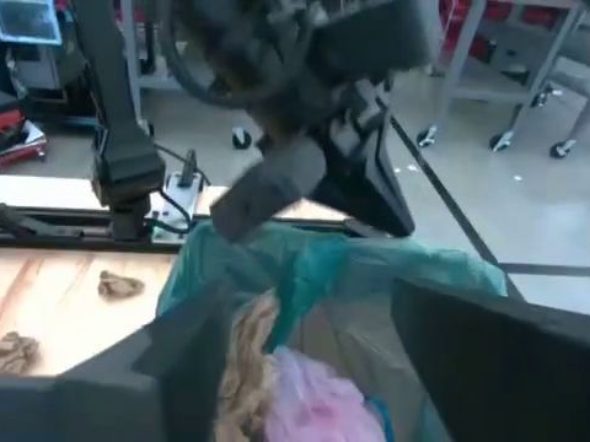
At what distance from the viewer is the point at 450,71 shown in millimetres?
2765

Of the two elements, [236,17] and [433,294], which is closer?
[433,294]

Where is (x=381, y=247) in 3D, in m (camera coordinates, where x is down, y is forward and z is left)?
(0.017, 0.253, -0.054)

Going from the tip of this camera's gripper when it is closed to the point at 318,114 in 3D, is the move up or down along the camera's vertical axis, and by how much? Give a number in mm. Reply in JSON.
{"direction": "up", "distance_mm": 74}

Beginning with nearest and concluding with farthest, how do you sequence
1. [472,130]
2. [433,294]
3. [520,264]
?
[433,294], [520,264], [472,130]

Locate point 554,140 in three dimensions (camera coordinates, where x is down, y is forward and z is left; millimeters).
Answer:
(-638, 3242, -2052)

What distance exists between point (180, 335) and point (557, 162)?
3475mm

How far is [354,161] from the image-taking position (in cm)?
21.3

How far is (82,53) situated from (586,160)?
11.641 ft

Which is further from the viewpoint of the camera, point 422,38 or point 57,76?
point 57,76

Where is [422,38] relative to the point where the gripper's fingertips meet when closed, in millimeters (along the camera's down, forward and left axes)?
(-101, 72, -53)

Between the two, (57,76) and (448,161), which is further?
(448,161)

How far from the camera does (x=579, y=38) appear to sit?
2.870 metres

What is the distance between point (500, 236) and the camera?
2.103 m

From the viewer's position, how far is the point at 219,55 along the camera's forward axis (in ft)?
0.661

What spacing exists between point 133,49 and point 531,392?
247.5 cm

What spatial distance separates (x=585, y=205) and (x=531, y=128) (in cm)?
113.9

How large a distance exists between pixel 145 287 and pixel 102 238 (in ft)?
0.357

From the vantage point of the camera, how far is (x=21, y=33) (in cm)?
198.0

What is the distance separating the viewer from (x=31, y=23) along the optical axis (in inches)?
76.90

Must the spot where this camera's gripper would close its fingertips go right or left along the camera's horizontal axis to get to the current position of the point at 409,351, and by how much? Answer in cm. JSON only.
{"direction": "right", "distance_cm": 2.3}

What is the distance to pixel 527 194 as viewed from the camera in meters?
2.515

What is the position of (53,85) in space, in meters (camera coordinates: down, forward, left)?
(-0.827, 2.322, 1.470)

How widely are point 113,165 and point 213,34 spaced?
31.7 centimetres

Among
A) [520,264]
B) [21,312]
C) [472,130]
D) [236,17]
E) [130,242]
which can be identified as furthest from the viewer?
[472,130]

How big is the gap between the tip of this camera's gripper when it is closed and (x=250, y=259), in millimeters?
137

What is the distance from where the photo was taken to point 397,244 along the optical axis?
254mm
